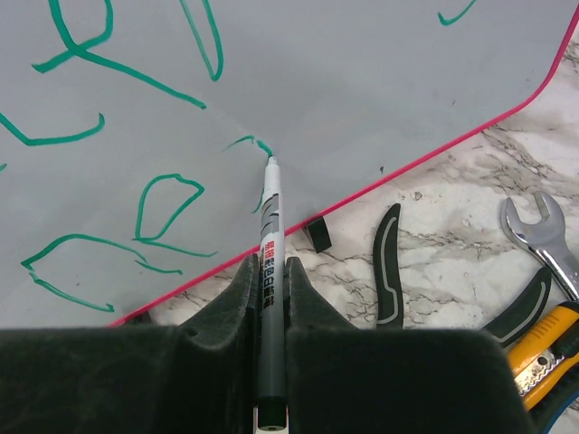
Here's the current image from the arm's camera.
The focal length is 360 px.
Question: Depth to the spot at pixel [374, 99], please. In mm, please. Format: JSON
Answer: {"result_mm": 193}

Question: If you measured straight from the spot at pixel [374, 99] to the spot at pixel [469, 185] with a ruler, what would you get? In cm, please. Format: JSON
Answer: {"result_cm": 13}

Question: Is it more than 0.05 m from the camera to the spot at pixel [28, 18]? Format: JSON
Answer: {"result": true}

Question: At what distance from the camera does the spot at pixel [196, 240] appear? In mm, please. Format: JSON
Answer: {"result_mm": 217}

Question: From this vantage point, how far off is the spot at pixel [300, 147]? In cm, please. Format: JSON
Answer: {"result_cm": 20}

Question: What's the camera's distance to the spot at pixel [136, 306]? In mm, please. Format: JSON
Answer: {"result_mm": 241}

